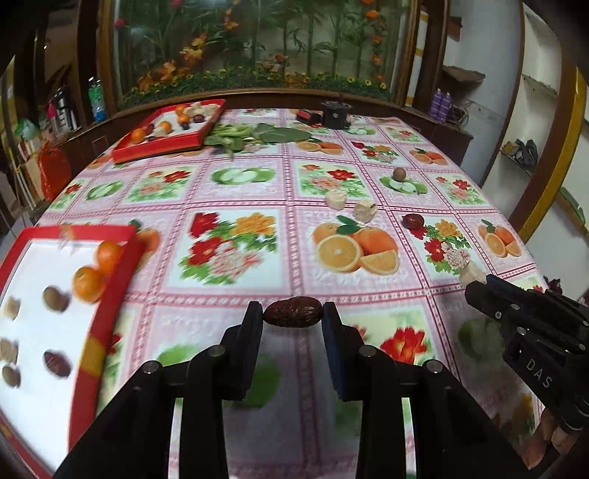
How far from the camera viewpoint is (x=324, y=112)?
0.422 metres

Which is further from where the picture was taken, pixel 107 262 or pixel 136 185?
pixel 136 185

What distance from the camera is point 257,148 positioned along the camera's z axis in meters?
0.335

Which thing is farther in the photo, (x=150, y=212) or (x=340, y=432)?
(x=150, y=212)

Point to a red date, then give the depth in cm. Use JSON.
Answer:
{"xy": [293, 313], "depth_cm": 10.8}

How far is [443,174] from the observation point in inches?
12.68

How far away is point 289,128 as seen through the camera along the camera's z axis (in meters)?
0.422

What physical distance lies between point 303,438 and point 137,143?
53.0 cm

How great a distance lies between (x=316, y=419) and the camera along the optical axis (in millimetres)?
103

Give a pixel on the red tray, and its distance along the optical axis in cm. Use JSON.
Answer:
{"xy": [110, 294], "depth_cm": 12.3}

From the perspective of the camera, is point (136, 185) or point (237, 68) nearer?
point (136, 185)

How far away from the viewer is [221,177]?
265mm

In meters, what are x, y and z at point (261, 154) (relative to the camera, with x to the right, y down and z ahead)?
(-0.045, -0.140, 0.315)

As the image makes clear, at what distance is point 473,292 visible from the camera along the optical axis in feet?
0.403

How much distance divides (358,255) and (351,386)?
142 mm

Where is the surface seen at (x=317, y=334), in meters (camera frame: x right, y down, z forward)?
(0.017, 0.056, 0.143)

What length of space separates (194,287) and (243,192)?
4.97 inches

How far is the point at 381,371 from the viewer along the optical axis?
64 millimetres

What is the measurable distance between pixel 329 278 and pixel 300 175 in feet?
0.516
